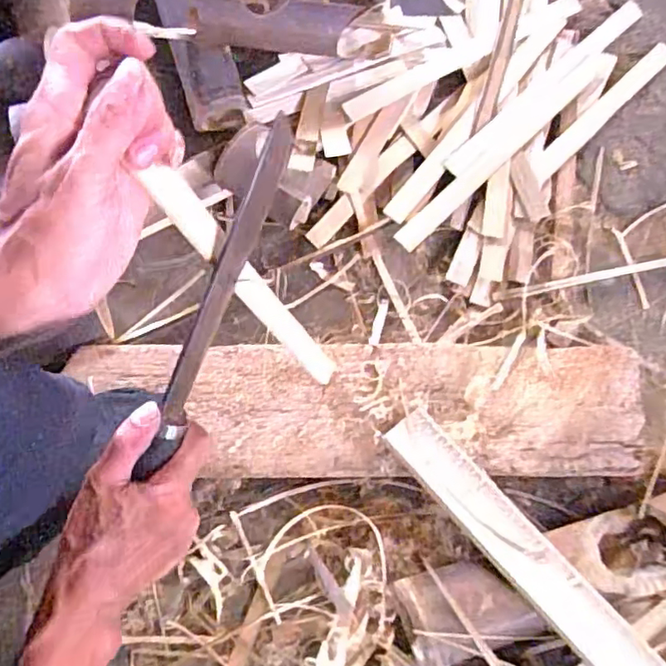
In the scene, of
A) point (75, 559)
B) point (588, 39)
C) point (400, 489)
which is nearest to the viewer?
point (75, 559)

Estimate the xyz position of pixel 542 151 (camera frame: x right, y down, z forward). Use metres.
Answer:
(0.225, -0.197, 0.680)

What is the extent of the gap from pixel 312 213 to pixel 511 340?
23.9 centimetres

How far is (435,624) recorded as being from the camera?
50.1 centimetres

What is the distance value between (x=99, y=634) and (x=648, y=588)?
17.36 inches

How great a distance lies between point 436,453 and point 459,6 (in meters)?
0.530

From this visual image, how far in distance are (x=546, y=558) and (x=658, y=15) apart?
2.081 feet

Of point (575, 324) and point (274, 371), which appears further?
point (575, 324)

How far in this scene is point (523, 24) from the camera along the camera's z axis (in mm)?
718

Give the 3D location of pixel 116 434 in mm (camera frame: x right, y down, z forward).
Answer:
(-136, 63, 376)

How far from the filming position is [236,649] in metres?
0.543

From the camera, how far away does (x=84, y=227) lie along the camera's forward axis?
270mm

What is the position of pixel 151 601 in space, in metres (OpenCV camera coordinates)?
(-0.163, 0.240, 0.546)

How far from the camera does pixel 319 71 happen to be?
664 millimetres

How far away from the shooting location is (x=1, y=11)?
0.659 meters

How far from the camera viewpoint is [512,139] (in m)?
0.670

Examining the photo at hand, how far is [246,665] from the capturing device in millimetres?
542

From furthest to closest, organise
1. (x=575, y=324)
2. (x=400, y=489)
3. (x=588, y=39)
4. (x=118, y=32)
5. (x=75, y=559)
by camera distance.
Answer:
1. (x=588, y=39)
2. (x=575, y=324)
3. (x=400, y=489)
4. (x=75, y=559)
5. (x=118, y=32)

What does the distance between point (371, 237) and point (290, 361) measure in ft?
0.544

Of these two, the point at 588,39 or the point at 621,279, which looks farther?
the point at 588,39

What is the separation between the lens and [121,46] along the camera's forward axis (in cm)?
27.0

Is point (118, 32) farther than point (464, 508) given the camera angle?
No

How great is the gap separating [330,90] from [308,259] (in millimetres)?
189
